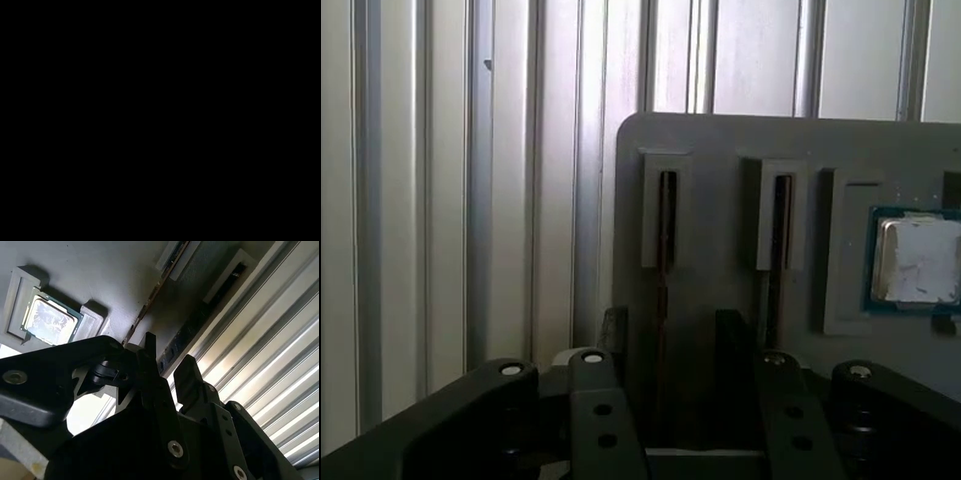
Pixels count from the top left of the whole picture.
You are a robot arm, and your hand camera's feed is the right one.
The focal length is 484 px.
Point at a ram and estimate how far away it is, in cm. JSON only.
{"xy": [664, 221], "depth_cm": 14.8}
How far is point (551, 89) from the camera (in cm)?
17.3
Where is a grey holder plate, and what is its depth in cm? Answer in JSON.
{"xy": [734, 154], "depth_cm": 16.7}
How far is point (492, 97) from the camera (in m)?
0.173
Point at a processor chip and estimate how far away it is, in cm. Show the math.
Location: (917, 259)
Edges: (916, 311), (921, 211)
Apparent span = sqrt((921 - 916)^2 + (311 - 211)^2) = 100 px
Real span: about 3.5 cm
Distance from the camera = focal length * real span / apparent span = 484 * 3.5 / 100 = 16.9 cm
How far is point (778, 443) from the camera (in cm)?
7.8
